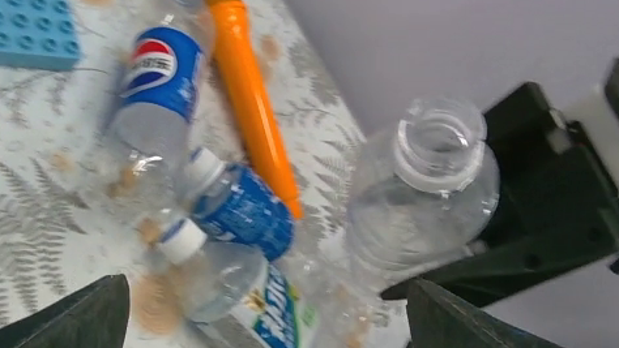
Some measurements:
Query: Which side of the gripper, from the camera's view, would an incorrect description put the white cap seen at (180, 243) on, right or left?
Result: right
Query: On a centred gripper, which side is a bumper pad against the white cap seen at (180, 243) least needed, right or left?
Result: right
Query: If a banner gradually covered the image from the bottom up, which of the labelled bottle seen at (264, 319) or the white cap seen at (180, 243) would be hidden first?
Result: the labelled bottle
